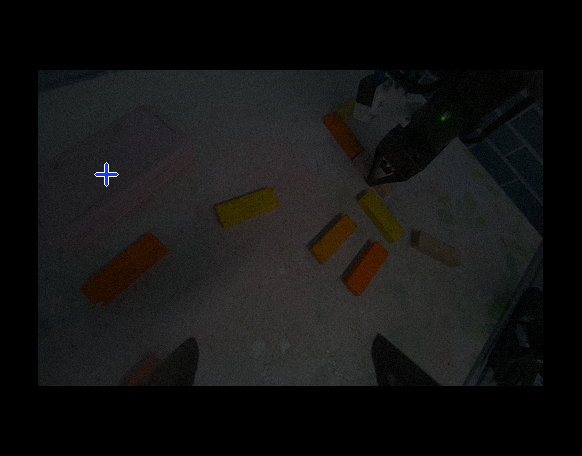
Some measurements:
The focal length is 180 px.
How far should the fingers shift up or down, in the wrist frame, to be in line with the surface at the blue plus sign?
up 5.6 cm

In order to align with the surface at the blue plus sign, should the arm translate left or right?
left

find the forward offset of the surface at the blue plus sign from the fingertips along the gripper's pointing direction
16.2 cm

